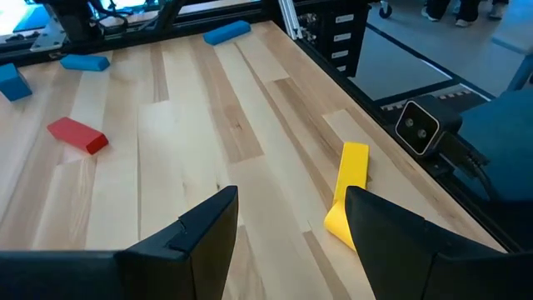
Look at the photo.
[request] Taking error as where the robot ended minus where it should be, in image x increasing rightward: if it should be at the yellow block at x=356, y=151 but ended at the red block at x=67, y=129, is the error positive or negative?
[reply] negative
[request] To move the red block at x=67, y=129 to the centre of the picture, should it be slid right or left?
[reply] right
[request] Moving the yellow block at x=356, y=151 the least distance sideways to touch a side border, which border, left or right, would it touch?
[reply] right
